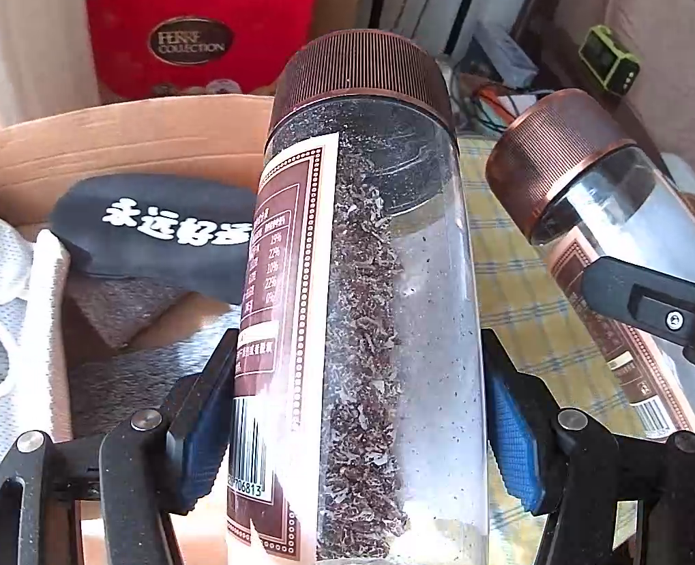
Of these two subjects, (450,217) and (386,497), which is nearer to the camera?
(386,497)

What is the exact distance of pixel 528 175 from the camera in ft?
0.50

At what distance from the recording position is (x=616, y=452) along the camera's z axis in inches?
2.58

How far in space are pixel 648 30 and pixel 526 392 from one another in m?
1.02

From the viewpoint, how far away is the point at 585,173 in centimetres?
13.8

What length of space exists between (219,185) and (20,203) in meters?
0.17

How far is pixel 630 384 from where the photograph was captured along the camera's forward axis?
0.423ft

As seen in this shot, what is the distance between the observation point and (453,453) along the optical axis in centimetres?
8.0

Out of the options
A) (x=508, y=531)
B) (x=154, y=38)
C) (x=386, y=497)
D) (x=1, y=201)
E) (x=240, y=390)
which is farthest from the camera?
(x=154, y=38)

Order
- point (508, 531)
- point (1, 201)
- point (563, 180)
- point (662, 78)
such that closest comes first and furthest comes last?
point (563, 180), point (508, 531), point (1, 201), point (662, 78)

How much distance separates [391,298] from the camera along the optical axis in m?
0.09

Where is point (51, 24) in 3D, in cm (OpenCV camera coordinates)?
(-30.1, -24.2, 28.2)

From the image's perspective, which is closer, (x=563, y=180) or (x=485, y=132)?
(x=563, y=180)

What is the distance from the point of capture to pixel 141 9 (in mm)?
401

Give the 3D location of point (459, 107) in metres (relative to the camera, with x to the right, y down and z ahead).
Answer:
(0.189, -0.291, 0.648)

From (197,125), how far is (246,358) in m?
0.21

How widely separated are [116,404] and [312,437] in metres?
0.18

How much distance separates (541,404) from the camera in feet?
0.28

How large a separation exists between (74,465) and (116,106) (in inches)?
9.35

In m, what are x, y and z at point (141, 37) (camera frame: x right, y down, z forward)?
(-0.276, -0.311, 0.436)

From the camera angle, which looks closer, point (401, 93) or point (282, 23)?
point (401, 93)

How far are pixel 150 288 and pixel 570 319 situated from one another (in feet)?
1.04

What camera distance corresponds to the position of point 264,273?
0.327ft
